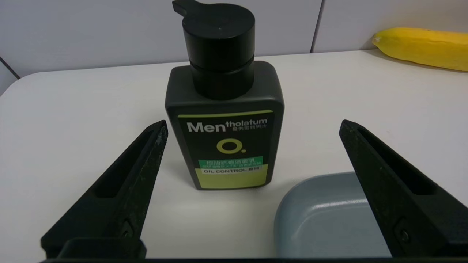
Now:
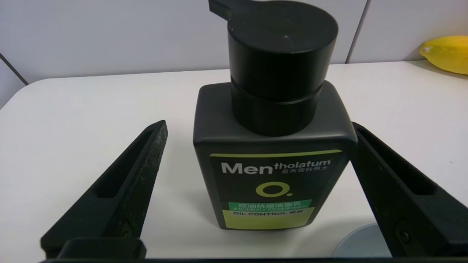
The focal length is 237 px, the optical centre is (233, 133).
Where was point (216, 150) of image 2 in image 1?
[182, 112]
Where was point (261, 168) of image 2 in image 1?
[217, 126]
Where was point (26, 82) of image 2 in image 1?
[18, 76]
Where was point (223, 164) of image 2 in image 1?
[188, 124]
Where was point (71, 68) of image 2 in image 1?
[61, 62]
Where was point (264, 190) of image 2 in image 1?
[223, 146]
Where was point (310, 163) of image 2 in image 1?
[252, 122]
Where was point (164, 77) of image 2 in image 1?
[148, 69]
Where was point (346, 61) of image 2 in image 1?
[311, 51]
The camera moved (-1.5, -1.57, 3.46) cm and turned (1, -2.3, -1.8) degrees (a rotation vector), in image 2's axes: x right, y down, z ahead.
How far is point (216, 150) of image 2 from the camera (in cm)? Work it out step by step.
In image 1: (182, 112)
Lens distortion: small
Without the rotation = (182, 112) rotated by (-1, 2.3, 1.8) degrees = (193, 115)
Shift in y = 115 − 150 = -35 px
Pixels from centre = 115 − 133 = -18 px
Depth = (focal length × move down − pixels from centre × move ahead) ÷ shift = (237 × (-1.57) − (-18) × 3.46) ÷ (-35) = (-372.09 − (-62.28)) ÷ (-35) = -309.81 ÷ (-35) = 8.9 cm
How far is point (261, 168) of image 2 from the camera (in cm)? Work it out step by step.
In image 1: (217, 126)
Lens distortion: small
Without the rotation = (217, 126) rotated by (-1, 2.3, 1.8) degrees = (227, 130)
Shift in y = 130 − 168 = -38 px
Pixels from centre = 130 − 133 = -3 px
Depth = (focal length × move down − pixels from centre × move ahead) ÷ shift = (237 × (-1.57) − (-3) × 3.46) ÷ (-38) = (-372.09 − (-10.38)) ÷ (-38) = -361.71 ÷ (-38) = 9.5 cm
